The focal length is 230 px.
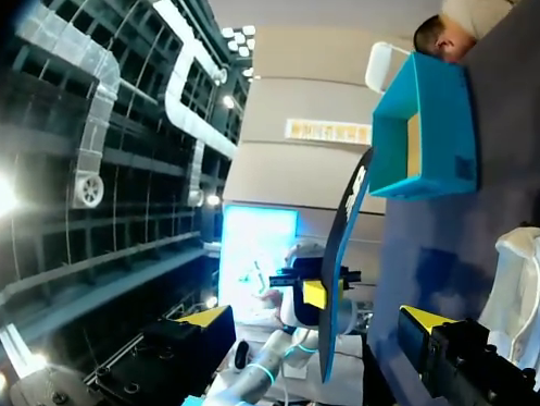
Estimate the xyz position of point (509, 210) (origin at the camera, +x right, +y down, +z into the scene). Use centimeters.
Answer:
(37.4, -0.1, 21.4)

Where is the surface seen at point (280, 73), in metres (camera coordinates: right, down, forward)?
(0.053, -1.444, 2.271)

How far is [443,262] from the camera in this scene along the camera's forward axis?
402 millimetres

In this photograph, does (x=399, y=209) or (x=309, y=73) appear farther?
(x=309, y=73)

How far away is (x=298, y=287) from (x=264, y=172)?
6.176ft

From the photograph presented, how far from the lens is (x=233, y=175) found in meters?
2.188

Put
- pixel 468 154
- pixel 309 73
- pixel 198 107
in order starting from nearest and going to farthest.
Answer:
pixel 468 154 < pixel 309 73 < pixel 198 107

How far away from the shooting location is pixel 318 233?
1.965 metres

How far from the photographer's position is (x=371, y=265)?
199.9 centimetres

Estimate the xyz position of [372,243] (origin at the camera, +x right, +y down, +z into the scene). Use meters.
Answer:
(0.932, 0.364, 1.928)

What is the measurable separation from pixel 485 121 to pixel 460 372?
1.567 ft

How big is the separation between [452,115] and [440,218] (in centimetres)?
25.8

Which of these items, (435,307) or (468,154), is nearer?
(468,154)

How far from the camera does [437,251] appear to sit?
1.441 ft

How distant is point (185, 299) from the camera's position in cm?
604.2

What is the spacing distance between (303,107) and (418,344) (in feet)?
8.012

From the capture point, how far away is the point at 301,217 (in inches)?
78.51

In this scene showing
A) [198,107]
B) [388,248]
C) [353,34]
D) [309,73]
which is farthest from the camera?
[198,107]

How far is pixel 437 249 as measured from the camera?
0.440m

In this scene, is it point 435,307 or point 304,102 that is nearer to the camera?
point 435,307

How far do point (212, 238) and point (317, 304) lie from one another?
6.989m

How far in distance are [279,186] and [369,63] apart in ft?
4.266

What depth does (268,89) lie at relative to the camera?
2.333 meters
